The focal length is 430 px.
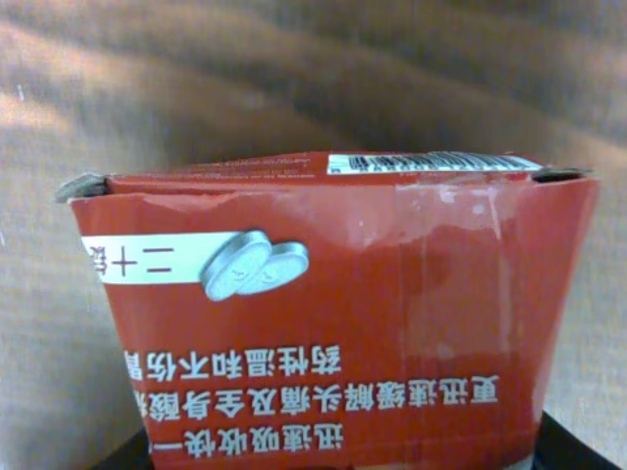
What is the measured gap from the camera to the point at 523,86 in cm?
8.0

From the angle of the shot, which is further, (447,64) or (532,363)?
(447,64)

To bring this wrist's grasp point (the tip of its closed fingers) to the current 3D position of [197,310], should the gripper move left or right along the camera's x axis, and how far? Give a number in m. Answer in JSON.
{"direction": "left", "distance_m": 0.020}

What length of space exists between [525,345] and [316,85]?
0.060 meters

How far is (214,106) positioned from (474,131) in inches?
2.06

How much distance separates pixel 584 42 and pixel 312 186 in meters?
0.065

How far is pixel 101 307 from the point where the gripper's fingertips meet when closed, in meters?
0.057

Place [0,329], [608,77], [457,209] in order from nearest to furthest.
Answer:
[457,209], [608,77], [0,329]

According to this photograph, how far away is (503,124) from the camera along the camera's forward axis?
0.083 m

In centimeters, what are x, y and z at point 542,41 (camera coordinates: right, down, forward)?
(4.4, -3.7, 7.8)

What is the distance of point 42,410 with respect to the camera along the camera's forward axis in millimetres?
109

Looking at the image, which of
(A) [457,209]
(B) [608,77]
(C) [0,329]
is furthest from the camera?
(C) [0,329]

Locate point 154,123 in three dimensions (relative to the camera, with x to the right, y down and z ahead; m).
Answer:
(-0.032, -0.023, 0.088)

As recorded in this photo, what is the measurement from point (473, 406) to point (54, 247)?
91 mm

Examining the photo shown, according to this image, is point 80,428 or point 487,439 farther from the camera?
point 80,428

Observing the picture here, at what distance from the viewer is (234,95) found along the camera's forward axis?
0.086 metres

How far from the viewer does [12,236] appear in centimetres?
9.7

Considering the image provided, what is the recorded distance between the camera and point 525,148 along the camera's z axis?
83 millimetres

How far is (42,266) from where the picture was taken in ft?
0.324

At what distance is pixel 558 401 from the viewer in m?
0.098

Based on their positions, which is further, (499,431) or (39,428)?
(39,428)

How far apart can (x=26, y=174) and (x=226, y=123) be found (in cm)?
4.5

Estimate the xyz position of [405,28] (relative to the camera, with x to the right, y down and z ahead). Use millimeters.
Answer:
(18, -39, 80)

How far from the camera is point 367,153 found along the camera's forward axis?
8.4 centimetres

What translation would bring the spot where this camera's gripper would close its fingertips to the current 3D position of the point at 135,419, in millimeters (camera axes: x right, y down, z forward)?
(-50, 12, 13)

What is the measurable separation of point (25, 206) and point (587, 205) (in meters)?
0.107
